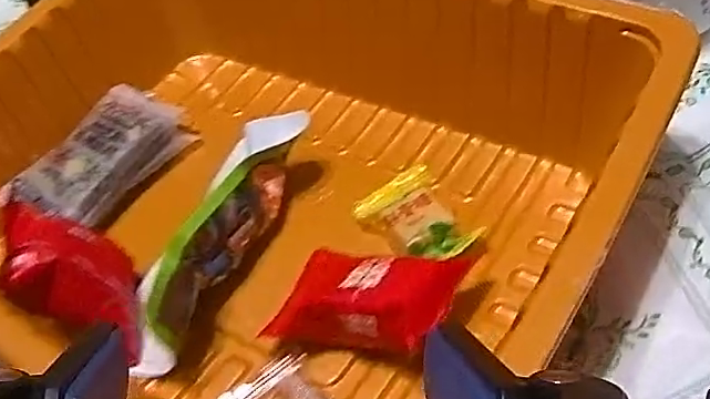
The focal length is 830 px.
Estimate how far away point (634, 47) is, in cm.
26.6
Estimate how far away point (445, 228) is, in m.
0.288
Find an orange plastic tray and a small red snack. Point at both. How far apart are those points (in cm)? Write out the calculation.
Orange plastic tray: at (539, 96), depth: about 30.2 cm
Small red snack: at (348, 302), depth: about 25.7 cm
Gap in the image plane: about 10.2 cm
Depth gap = 30.2 - 25.7 = 4.5 cm
Total distance = sqrt(gap in the image plane^2 + depth gap^2) = sqrt(10.2^2 + 4.5^2) = 11.1 cm
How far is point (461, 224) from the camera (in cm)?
30.3
